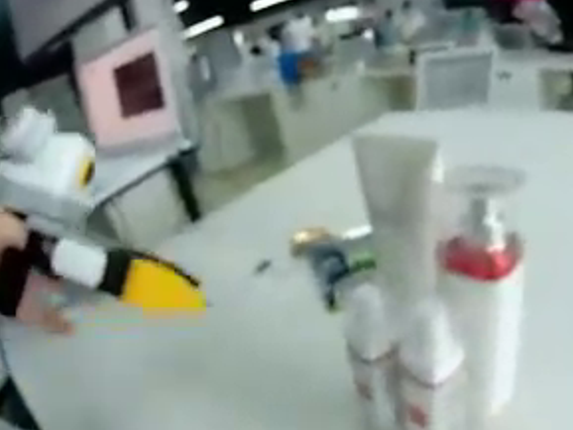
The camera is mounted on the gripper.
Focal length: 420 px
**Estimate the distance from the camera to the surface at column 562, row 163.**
599 millimeters

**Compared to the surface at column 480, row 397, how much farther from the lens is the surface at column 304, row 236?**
348 millimeters

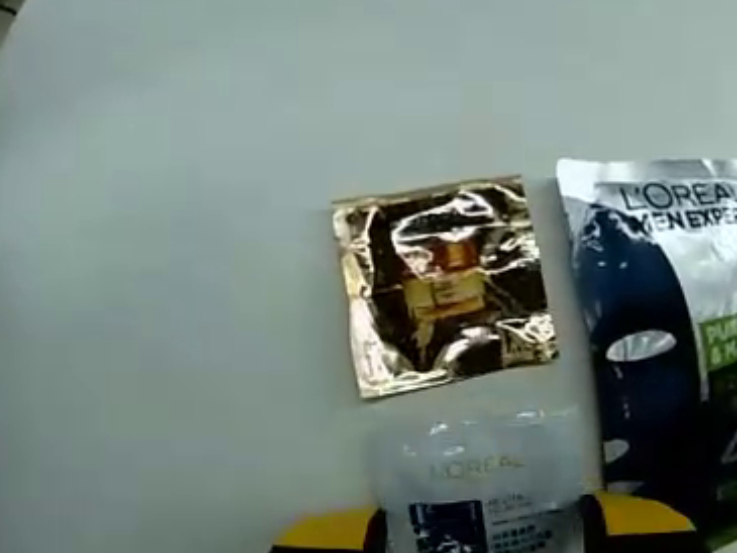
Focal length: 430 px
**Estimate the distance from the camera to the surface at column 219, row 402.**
135 millimeters

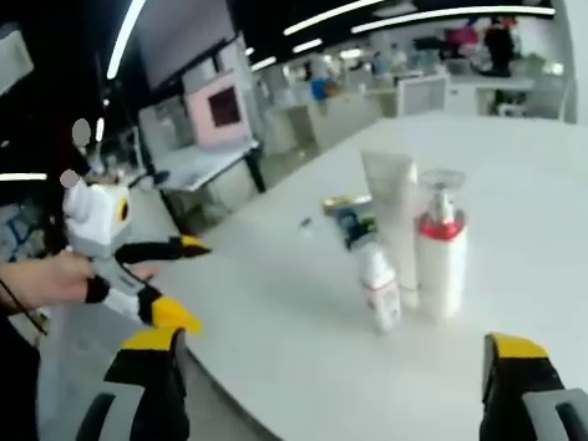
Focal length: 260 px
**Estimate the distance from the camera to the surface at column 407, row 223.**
221 millimeters

